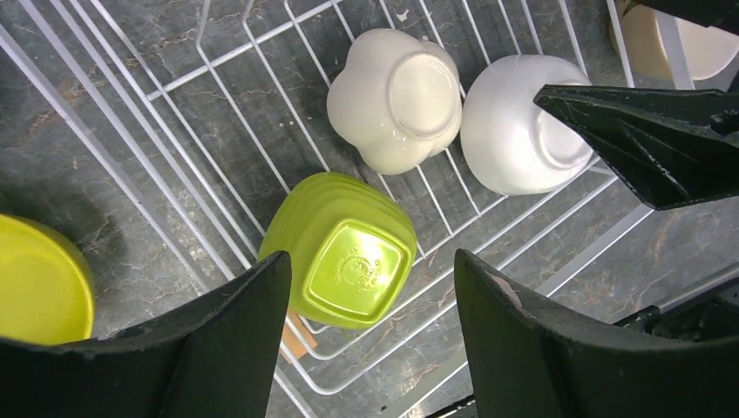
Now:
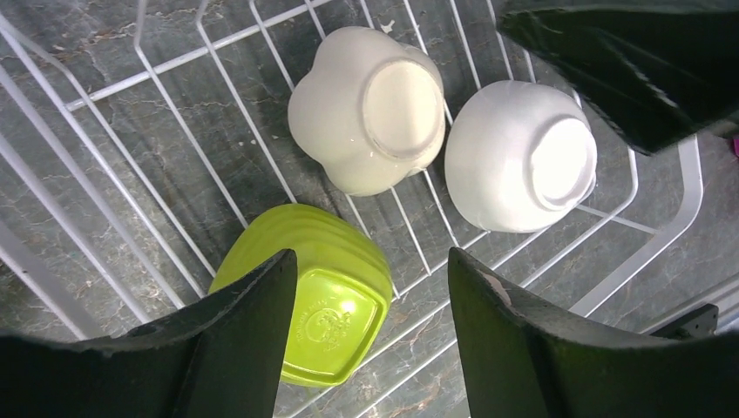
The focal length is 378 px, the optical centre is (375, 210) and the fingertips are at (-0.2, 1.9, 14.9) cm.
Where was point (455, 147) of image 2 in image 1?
[469, 121]
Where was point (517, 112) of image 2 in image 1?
[523, 85]
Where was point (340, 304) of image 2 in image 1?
[371, 252]
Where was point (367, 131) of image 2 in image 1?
[394, 116]
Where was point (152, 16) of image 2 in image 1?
[207, 22]
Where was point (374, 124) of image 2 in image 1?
[399, 110]
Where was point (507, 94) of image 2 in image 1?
[514, 68]
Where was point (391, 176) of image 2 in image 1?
[416, 155]
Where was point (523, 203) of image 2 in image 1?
[534, 165]
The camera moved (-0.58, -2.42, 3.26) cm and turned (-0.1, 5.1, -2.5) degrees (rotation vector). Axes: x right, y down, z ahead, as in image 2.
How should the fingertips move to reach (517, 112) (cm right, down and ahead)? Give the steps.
Same point in image 1: (523, 85)
Lens distortion: small
Without the rotation = (523, 85) rotated by (0.1, -5.1, 2.5) degrees = (491, 94)
Disparity in x = 491 - 517 = -26 px
Pixels from centre = 491 - 375 = 116 px
Depth = (focal length * move right - pixels from centre * move ahead) / disparity = (378 * (-0.58) - 116 * 3.26) / (-26) = (-219.24 - 378.16) / (-26) = -597.4 / (-26) = 23.0 cm
Right of the camera = (x - centre x) * depth / focal length = (517 - 375) * 23.0 / 378 = 8.6 cm
Down from the camera = (y - centre y) * depth / focal length = (112 - 210) * 23.0 / 378 = -6.0 cm
From the fingertips = (right, down, depth) - fingertips = (8.6, -6.0, 23.0) - (-0.2, 1.9, 14.9) = (8.8, -7.9, 8.1) cm
If I closed now, would that point be between the fingertips? no
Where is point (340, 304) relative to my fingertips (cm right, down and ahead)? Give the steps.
Same point in image 1: (371, 252)
Lens distortion: small
Without the rotation = (371, 252) rotated by (0.1, -5.1, 2.5) degrees = (335, 251)
Disparity in y = 251 - 304 = -53 px
Pixels from centre = 251 - 210 = 41 px
Depth = (focal length * move down - pixels from centre * move ahead) / disparity = (378 * (-2.42) - 41 * 3.26) / (-53) = (-914.76 - 133.66) / (-53) = -1048.42 / (-53) = 19.8 cm
Right of the camera = (x - centre x) * depth / focal length = (340 - 375) * 19.8 / 378 = -1.8 cm
Down from the camera = (y - centre y) * depth / focal length = (304 - 210) * 19.8 / 378 = 4.9 cm
From the fingertips = (right, down, depth) - fingertips = (-1.8, 4.9, 19.8) - (-0.2, 1.9, 14.9) = (-1.6, 3.0, 4.9) cm
If I closed now, would that point be between the fingertips? no
